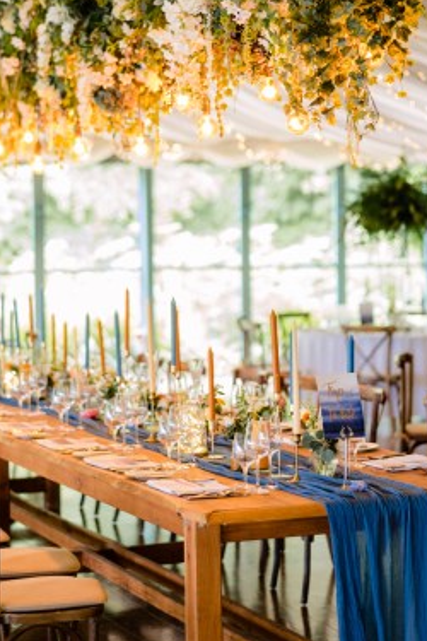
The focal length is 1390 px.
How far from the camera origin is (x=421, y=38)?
9109mm

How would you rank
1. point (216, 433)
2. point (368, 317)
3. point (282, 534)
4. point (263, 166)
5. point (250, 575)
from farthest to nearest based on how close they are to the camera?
1. point (263, 166)
2. point (368, 317)
3. point (250, 575)
4. point (216, 433)
5. point (282, 534)

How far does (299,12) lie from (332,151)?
894cm

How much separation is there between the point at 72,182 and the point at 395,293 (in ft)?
12.3

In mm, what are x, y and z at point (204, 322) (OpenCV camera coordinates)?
(-97, 17, 14432)

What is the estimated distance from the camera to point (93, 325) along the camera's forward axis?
45.5ft

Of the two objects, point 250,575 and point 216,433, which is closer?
point 216,433

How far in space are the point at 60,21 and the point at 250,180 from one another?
26.2 feet

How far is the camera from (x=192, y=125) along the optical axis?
12.8m

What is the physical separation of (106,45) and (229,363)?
790cm

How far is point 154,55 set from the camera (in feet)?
20.7

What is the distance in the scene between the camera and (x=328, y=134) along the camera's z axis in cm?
1338

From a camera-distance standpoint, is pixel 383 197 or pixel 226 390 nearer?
pixel 226 390

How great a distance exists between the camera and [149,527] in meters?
8.35

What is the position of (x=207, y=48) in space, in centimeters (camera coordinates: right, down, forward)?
(-2, -113, 574)

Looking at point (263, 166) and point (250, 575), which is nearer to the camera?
point (250, 575)

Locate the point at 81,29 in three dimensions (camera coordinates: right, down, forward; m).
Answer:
(-0.63, -1.38, 6.57)

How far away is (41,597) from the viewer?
4.68 meters

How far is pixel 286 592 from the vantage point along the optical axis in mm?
6685

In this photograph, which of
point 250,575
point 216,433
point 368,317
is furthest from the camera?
point 368,317

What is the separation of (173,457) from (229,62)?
1.63 meters

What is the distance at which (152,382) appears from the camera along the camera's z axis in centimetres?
615

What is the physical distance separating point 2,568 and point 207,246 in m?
9.36
